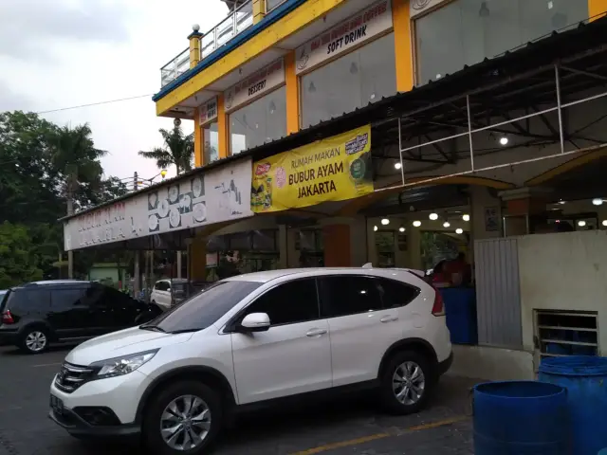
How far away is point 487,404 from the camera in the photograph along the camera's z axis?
159 inches

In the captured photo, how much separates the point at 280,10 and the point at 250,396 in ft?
38.7

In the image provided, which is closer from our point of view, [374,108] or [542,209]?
[374,108]

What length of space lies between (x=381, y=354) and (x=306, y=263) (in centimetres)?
1103

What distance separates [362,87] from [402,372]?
8439mm

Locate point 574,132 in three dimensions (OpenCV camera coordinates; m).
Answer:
(4.06, -1.43, 8.74)

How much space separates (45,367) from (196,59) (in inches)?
469

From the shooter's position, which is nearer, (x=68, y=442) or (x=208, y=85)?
(x=68, y=442)

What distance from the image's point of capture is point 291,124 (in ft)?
51.4

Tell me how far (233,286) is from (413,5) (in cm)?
827

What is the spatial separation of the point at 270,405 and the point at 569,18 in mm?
8060

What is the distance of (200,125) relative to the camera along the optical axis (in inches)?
816

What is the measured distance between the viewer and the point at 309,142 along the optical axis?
9672 millimetres

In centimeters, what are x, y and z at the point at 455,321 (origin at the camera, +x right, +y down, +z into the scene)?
(242, 150, 930)

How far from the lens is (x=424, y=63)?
478 inches

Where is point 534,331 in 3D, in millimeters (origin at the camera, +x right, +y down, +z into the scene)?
(3134, 1409, 7922)

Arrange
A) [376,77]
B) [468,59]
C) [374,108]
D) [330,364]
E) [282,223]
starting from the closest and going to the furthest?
[330,364] < [374,108] < [468,59] < [376,77] < [282,223]

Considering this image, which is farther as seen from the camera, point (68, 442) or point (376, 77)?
point (376, 77)

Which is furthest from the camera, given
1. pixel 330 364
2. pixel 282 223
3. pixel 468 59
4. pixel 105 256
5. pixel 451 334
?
pixel 105 256

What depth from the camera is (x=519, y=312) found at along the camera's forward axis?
8.19 m

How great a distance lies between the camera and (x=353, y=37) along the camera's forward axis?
13.6m

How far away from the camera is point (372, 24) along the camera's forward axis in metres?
13.2

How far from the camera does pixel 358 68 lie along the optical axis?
542 inches
